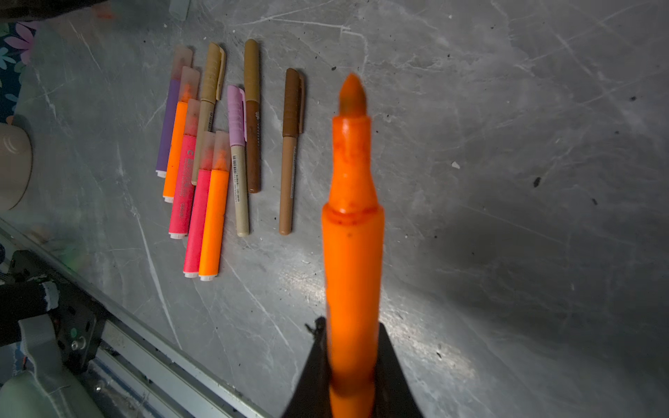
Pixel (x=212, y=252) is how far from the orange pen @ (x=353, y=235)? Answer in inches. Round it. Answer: Close to 8 in.
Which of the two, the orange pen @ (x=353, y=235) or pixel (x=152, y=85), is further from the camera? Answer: Probably pixel (x=152, y=85).
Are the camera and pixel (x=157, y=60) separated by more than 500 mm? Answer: No
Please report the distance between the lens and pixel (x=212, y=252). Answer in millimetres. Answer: Close to 220 mm.
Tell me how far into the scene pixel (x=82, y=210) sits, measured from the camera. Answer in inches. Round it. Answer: I'd say 12 in.
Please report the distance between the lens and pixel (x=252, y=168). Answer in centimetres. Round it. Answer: 22 cm.
